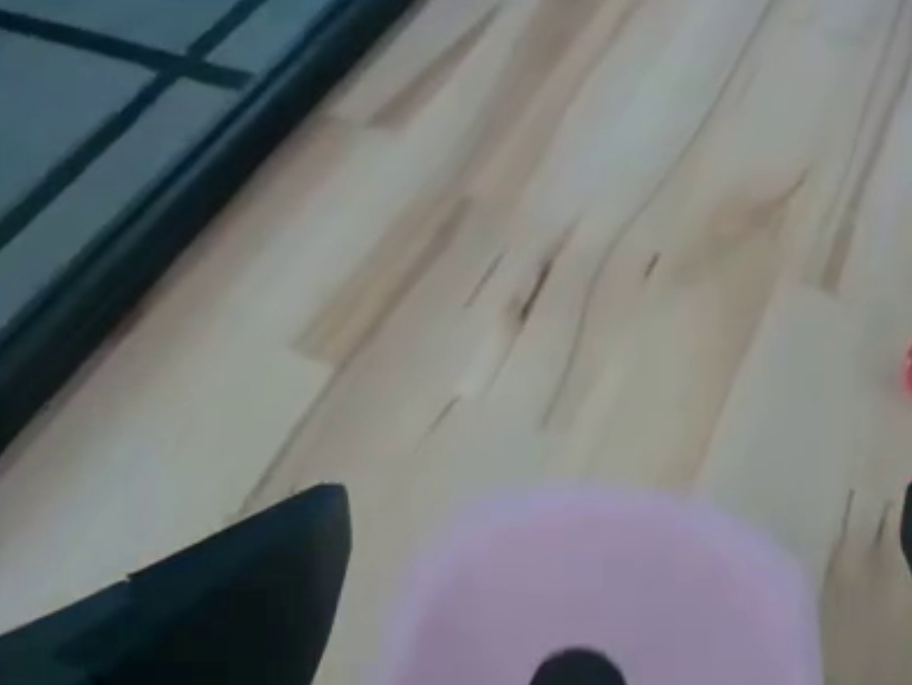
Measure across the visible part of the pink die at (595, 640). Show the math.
Physical size: about 7.5 cm
Edge pixels: (391, 640), (815, 640)
Size in the image = 815 - 391 = 424 px
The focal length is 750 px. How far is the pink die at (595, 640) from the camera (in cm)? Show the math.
Distance = focal length * physical size / size in the image = 750 * 7.5 / 424 = 13.3 cm
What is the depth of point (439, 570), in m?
0.140
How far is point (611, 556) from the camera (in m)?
0.140
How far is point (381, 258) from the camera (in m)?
0.294
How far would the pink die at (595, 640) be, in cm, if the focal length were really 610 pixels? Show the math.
Distance = focal length * physical size / size in the image = 610 * 7.5 / 424 = 10.8 cm
